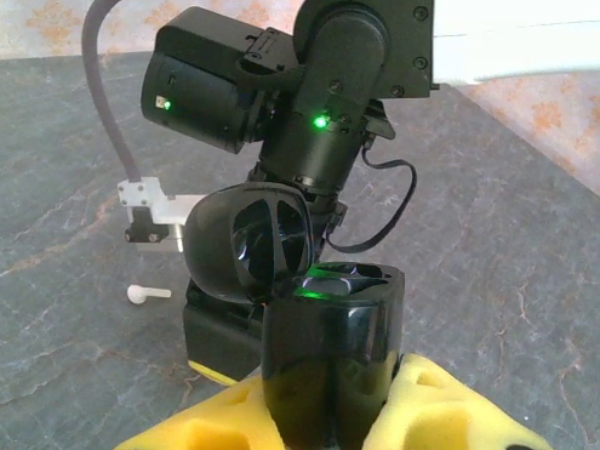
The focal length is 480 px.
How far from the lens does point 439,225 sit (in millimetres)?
549

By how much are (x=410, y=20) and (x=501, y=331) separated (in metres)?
0.346

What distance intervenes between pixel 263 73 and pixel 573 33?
0.482ft

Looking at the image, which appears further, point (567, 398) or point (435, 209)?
point (435, 209)

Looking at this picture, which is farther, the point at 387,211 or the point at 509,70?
the point at 387,211

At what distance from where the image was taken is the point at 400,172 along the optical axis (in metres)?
0.604

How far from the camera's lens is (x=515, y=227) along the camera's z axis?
58.3 centimetres

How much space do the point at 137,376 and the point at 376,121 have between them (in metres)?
0.239

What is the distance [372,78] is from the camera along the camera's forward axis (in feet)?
0.714

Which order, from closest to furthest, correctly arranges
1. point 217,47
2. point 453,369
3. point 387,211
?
point 217,47 < point 453,369 < point 387,211

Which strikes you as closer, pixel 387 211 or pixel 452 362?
pixel 452 362

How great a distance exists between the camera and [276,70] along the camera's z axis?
24.3 centimetres

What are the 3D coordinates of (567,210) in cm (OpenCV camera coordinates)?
(37.3, -2.0, 64.4)

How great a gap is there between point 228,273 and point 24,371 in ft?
1.053

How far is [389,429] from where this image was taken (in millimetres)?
64

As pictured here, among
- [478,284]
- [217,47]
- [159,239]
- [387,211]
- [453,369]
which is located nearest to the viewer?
[217,47]

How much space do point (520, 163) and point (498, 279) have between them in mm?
279

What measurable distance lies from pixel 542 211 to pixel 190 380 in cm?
50.7

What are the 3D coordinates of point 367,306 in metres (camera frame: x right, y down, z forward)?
(0.010, 0.012, 0.068)

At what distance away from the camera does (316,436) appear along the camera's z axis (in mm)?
71

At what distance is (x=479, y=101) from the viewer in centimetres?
87.2

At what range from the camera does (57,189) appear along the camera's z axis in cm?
44.4

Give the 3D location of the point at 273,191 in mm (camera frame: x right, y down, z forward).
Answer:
(-5, -6, 86)
